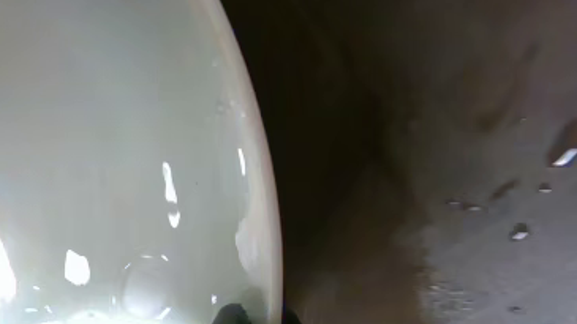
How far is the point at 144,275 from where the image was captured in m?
0.100

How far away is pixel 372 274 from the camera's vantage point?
0.096 meters

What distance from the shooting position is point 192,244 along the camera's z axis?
95 mm

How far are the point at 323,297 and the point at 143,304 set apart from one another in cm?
3.6

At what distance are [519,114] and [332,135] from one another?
30 mm

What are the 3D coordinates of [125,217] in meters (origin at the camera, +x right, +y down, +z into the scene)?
(-0.031, 0.011, 0.097)

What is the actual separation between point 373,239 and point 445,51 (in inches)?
1.37

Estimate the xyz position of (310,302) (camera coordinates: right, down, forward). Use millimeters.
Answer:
(4, 27, 101)

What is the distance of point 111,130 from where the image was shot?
9.2cm

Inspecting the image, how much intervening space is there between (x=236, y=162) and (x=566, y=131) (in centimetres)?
5.3

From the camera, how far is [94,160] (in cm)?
9.5

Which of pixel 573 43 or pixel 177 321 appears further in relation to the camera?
pixel 177 321

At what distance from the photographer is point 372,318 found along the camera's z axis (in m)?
0.099

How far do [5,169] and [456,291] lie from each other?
90mm

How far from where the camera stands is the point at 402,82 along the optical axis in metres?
0.084

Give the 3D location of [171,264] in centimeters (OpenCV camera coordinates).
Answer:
(-2.2, 2.0, 9.8)

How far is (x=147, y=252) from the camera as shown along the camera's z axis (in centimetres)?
9.8

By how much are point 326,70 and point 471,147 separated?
1.06 inches

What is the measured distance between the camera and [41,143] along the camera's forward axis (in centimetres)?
9.6
